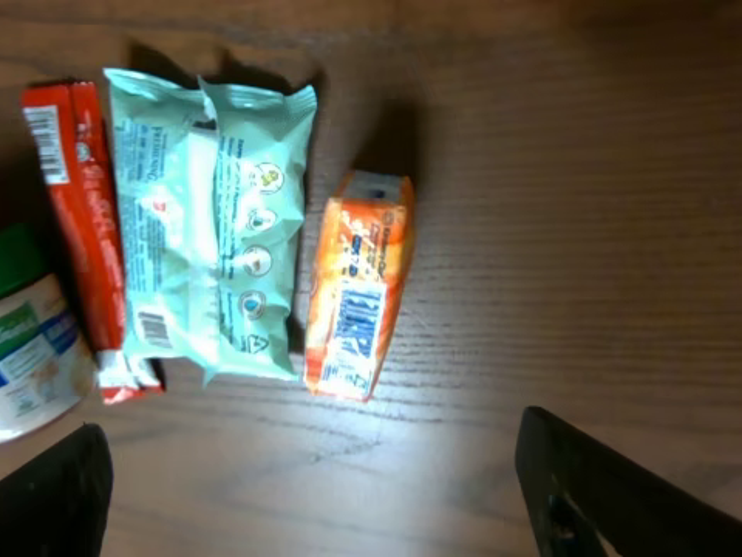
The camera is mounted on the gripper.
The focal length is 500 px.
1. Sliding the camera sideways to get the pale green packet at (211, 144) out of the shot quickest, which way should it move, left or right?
Right.
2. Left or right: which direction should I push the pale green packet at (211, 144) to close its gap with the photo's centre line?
Right.
